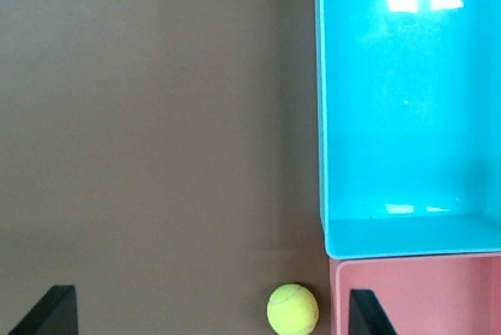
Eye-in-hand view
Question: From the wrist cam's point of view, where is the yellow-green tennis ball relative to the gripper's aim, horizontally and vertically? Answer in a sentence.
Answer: Relative to where the gripper currently aims, the yellow-green tennis ball lies 7.3 cm to the right and 20.9 cm down.

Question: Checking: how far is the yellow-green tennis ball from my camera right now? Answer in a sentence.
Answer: In this image, the depth of the yellow-green tennis ball is roughly 57.6 cm.

